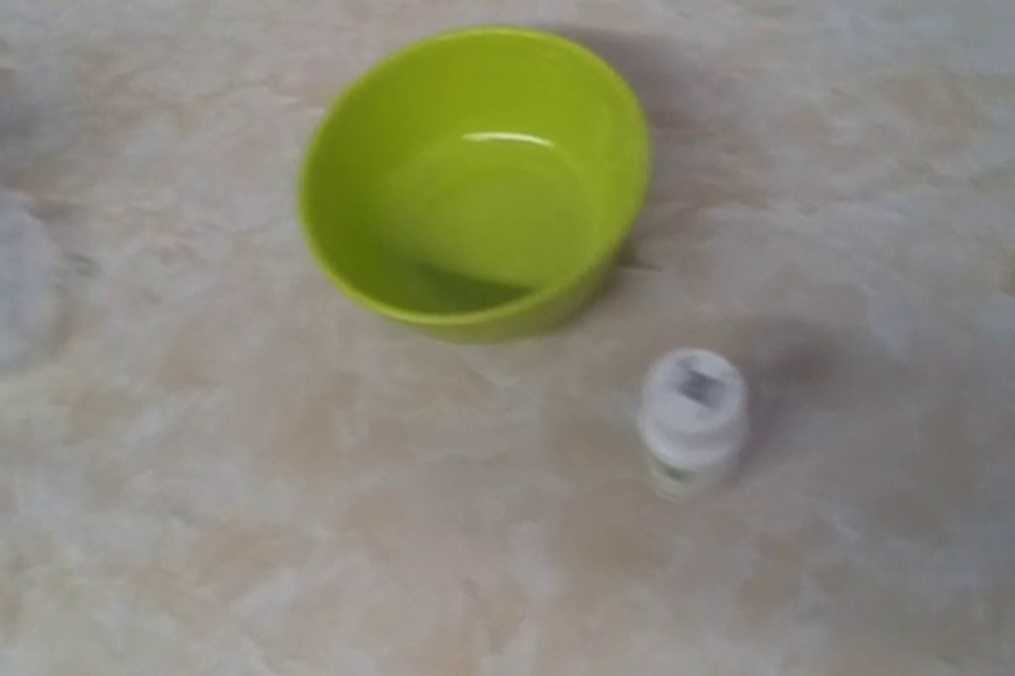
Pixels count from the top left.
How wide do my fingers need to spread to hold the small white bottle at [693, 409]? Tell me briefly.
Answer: Looks like 30 mm.
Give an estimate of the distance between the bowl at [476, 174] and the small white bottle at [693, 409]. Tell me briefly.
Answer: approx 135 mm
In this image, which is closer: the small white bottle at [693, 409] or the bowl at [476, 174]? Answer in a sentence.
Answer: That's the small white bottle.
